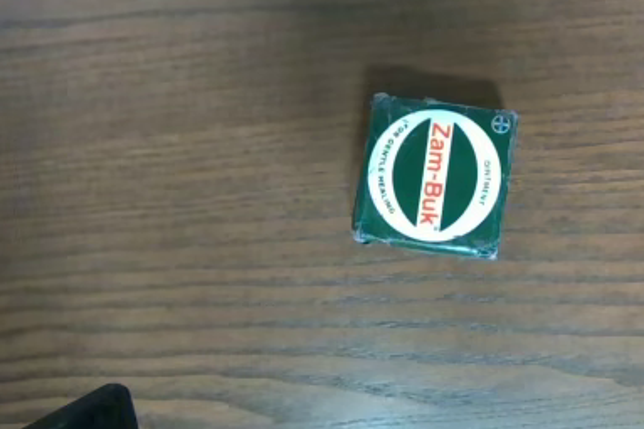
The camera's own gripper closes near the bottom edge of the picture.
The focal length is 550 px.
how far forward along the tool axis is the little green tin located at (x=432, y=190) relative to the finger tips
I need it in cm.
14.2
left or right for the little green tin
right
